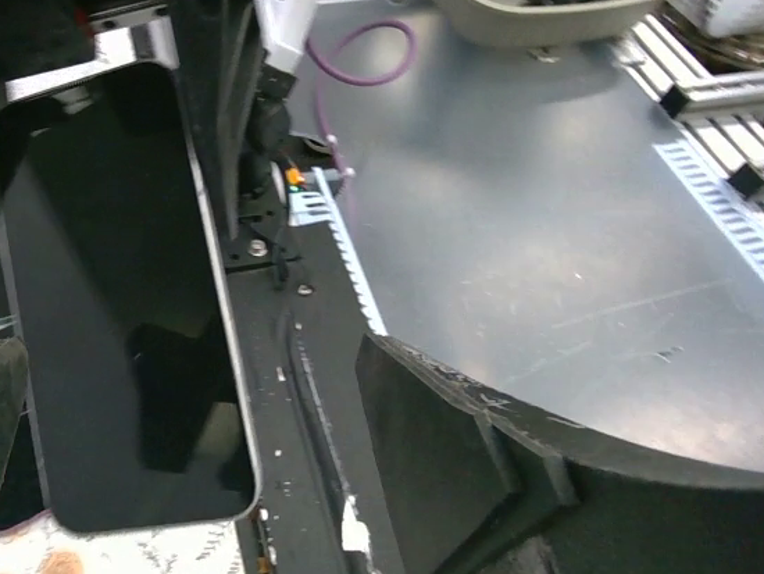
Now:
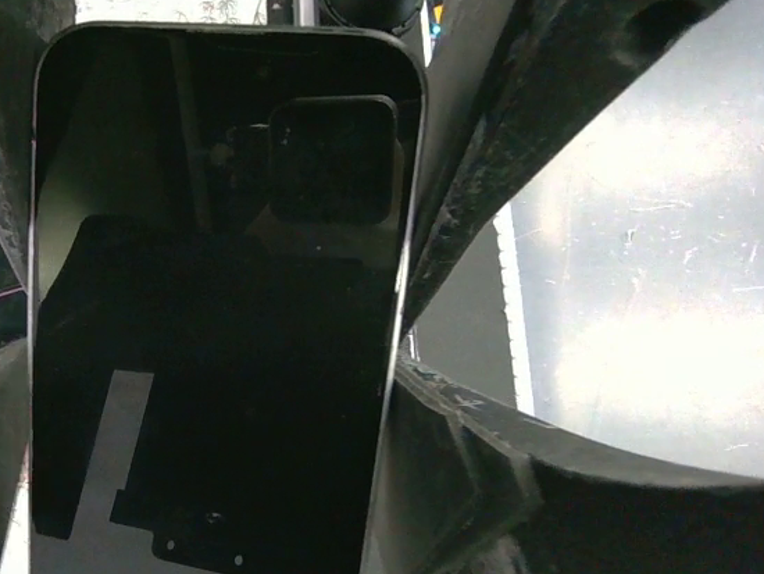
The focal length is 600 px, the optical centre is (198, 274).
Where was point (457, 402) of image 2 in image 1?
on the gripper
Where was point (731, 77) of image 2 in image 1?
[505, 184]
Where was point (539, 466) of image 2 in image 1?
on the gripper
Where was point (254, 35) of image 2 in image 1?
moved
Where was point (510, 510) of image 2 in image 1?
on the gripper
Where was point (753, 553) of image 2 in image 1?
on the gripper
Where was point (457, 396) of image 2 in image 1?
on the gripper
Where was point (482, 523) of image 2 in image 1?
on the gripper
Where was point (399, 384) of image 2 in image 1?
on the gripper
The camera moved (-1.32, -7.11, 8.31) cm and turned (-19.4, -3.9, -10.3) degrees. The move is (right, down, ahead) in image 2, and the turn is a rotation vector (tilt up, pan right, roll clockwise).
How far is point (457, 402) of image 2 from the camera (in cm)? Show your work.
In image 1: it moves with the camera, so can't triangulate
Estimated depth ≈ 9.7 cm
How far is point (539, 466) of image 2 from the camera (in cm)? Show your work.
In image 1: it moves with the camera, so can't triangulate
Estimated depth ≈ 6.8 cm
